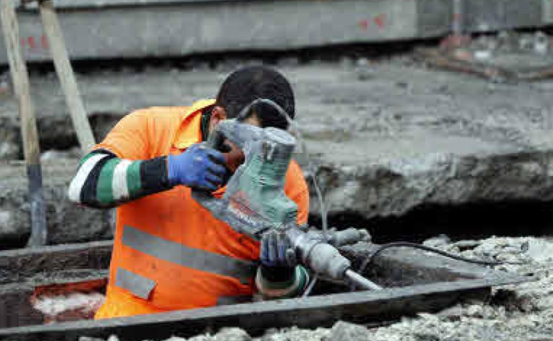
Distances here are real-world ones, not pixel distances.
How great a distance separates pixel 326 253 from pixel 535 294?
3.46 ft

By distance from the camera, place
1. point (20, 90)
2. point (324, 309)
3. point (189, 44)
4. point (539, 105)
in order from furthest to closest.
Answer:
point (189, 44)
point (539, 105)
point (20, 90)
point (324, 309)

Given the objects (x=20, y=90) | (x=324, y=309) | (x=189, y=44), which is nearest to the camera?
(x=324, y=309)

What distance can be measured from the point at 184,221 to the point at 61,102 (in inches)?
215

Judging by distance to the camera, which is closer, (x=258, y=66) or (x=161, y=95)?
(x=258, y=66)

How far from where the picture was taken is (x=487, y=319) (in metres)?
6.46

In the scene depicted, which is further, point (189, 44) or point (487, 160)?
point (189, 44)

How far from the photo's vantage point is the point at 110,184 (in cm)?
632

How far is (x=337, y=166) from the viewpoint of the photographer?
9.51m

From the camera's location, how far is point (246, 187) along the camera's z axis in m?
6.25

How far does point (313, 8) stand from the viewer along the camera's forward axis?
1485 centimetres

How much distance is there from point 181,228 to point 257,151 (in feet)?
2.48

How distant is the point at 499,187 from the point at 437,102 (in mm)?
2518

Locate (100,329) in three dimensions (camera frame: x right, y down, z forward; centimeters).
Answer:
(-48, 43, 588)

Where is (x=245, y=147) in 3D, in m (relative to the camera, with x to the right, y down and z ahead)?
(-0.09, -0.06, 6.17)

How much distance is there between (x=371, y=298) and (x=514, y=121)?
16.8 feet

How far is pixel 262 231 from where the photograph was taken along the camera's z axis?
6.27 metres

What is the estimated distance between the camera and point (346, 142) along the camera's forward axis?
10.5 meters

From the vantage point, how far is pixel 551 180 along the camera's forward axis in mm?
10045

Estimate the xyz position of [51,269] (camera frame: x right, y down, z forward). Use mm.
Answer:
(-805, 357, 7804)

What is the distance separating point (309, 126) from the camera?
11.1 metres

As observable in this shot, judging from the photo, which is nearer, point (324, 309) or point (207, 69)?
point (324, 309)

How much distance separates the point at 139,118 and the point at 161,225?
0.37m
